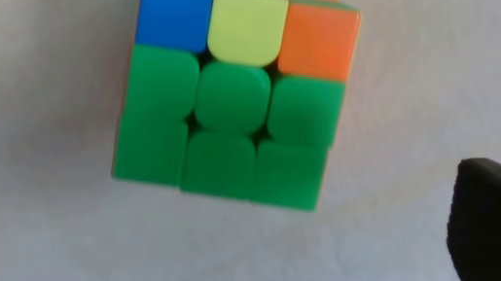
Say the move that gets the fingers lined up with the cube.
To point right at the cube, I need to shift 0.2 inches right and 0.5 inches up.
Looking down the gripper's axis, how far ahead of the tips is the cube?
The approach depth from the fingertips to the cube is about 1.0 inches.
